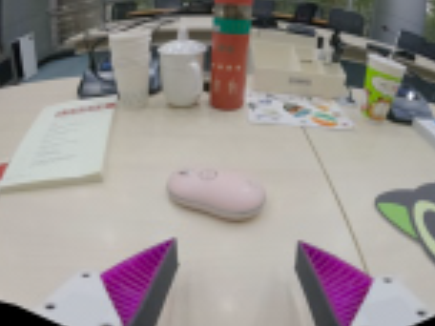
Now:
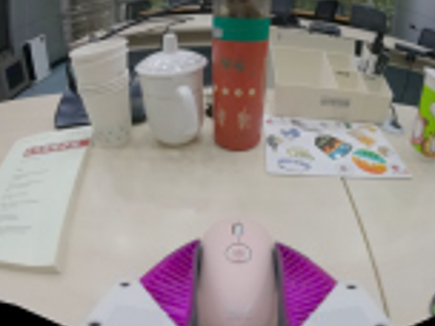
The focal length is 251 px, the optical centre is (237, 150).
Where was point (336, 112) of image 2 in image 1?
[300, 89]
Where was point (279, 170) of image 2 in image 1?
[257, 120]
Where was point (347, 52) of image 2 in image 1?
[311, 46]
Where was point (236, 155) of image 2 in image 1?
[226, 113]
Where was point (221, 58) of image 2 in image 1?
[218, 45]
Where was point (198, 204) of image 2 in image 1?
[203, 137]
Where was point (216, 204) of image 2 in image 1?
[214, 137]
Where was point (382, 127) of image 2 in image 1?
[337, 100]
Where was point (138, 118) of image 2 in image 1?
[153, 90]
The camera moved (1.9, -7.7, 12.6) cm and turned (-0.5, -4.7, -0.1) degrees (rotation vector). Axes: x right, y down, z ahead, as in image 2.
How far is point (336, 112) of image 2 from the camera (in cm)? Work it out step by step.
In image 1: (300, 89)
Lens distortion: too large to triangulate
Estimated depth ≈ 39.5 cm
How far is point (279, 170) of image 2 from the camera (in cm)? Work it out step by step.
In image 1: (257, 120)
Lens distortion: small
Without the rotation = (257, 120) rotated by (0.5, 4.7, 0.1) degrees = (278, 118)
Shift in y = 118 - 170 = -52 px
Pixels from centre = 118 - 150 = -32 px
Depth = (focal length × move down - pixels from centre × move ahead) / shift = (251 × (-7.7) - (-32) × 12.6) / (-52) = (-1932.7 - (-403.2)) / (-52) = -1529.5 / (-52) = 29.4 cm
